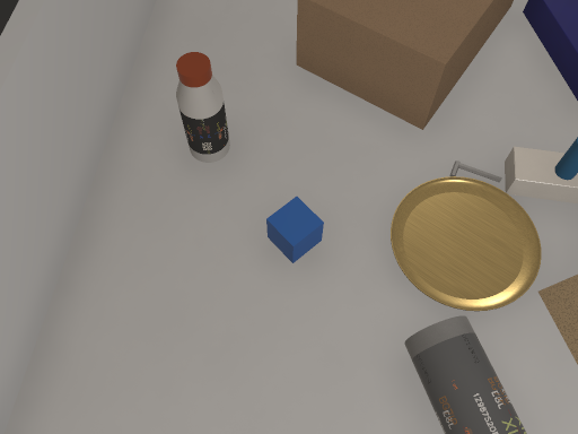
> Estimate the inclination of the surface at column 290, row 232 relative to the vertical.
89°
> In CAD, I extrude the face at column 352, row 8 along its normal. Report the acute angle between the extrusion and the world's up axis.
0°
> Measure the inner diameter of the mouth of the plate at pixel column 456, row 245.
13.9 centimetres
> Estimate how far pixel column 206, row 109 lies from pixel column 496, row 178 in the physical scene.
30.0 centimetres
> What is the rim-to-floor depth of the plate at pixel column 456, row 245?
0.8 centimetres
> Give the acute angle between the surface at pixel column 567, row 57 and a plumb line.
0°
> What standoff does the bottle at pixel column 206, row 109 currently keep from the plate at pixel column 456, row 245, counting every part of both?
18.5 centimetres
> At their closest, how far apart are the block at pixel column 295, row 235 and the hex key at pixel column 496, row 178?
15.3 centimetres
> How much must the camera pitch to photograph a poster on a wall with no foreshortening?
61°
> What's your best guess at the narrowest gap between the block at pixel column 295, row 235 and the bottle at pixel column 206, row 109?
10.2 centimetres
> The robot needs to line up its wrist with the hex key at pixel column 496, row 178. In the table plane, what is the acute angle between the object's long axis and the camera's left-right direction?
24°
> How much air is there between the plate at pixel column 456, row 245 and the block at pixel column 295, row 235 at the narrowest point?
6.5 centimetres
